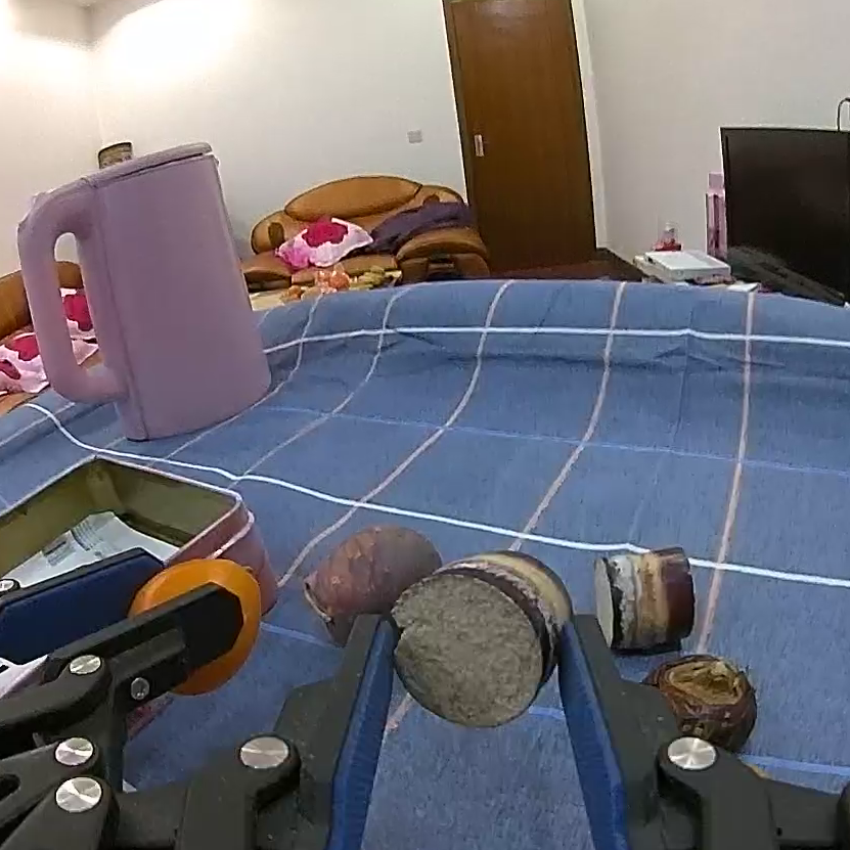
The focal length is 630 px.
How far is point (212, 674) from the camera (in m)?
0.145
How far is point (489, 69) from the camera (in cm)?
364.9
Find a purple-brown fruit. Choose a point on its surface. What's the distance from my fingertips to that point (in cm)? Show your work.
Where the fingertips would meet: at (475, 643), depth: about 12.9 cm
Purple-brown fruit: at (374, 567), depth: about 20.7 cm
Ahead = object depth - fingertip depth = 20.7 - 12.9 = 7.8 cm
Right of the fingertips: about -3.3 cm
Down from the fingertips: about -0.4 cm
Total distance = sqrt(ahead^2 + right^2 + down^2) = sqrt(7.8^2 + (-3.3)^2 + (-0.4)^2) = 8.5 cm
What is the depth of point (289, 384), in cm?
50.1
